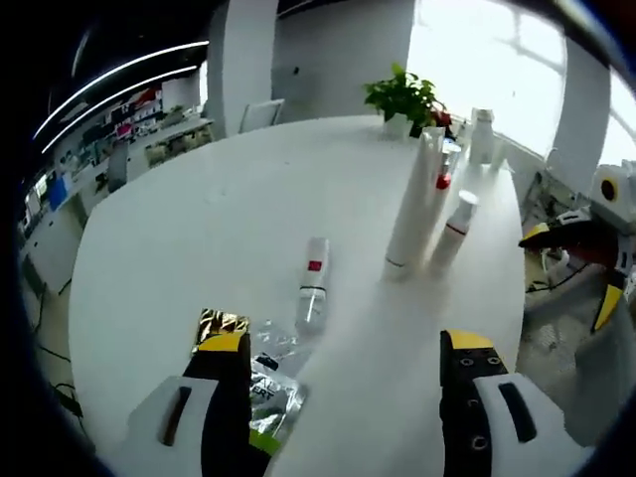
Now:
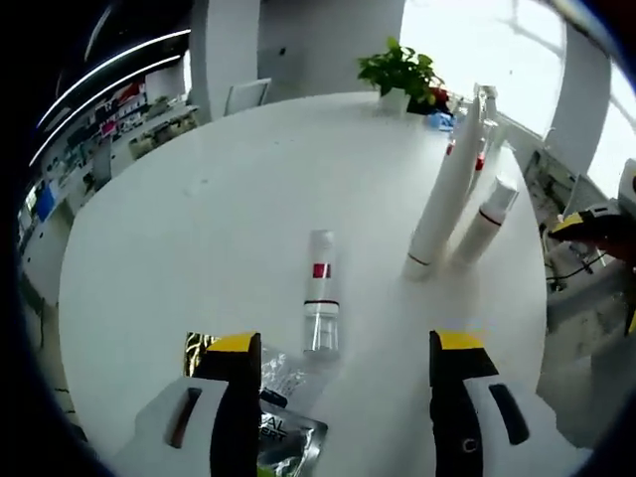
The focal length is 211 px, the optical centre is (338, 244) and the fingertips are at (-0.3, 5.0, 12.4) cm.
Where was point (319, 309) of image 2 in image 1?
[314, 292]
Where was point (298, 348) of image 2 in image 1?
[292, 322]
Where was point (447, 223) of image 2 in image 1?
[414, 231]
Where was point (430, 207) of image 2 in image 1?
[401, 218]
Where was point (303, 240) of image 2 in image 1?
[304, 245]
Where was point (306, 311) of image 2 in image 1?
[301, 294]
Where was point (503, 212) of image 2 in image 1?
[467, 223]
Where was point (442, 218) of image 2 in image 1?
[408, 226]
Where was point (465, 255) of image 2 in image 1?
[439, 261]
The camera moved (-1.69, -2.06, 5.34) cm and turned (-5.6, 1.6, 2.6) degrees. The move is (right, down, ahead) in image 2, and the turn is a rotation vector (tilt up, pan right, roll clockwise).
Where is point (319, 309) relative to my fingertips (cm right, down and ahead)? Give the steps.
Match in image 1: (314, 292)
Lens distortion: small
Corrected for the turn = (314, 292) rotated by (5.6, -1.6, -2.6) degrees = (310, 272)
Disparity in y = 272 − 309 = -37 px
Pixels from centre = 272 − 244 = 28 px
Depth = (focal length × move down − pixels from centre × move ahead) / disparity = (211 × (-2.06) − 28 × 5.34) / (-37) = (-434.66 − 149.52) / (-37) = -584.18 / (-37) = 15.8 cm
Right of the camera ≈ -1.5 cm
Down from the camera ≈ 5.1 cm
From the fingertips = (right, down, depth) − fingertips = (-1.5, 5.1, 15.8) − (-0.3, 5.0, 12.4) = (-1.2, 0.1, 3.4) cm
Between the fingers? no
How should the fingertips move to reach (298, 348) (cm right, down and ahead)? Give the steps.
Match in image 1: (292, 322)
Lens distortion: too large to triangulate
Depth by eye ≈ 15.8 cm
Right of the camera ≈ -3.3 cm
Down from the camera ≈ 8.7 cm
From the fingertips = (right, down, depth) − fingertips = (-3.3, 8.7, 15.8) − (-0.3, 5.0, 12.4) = (-3.0, 3.7, 3.4) cm
Between the fingers? no
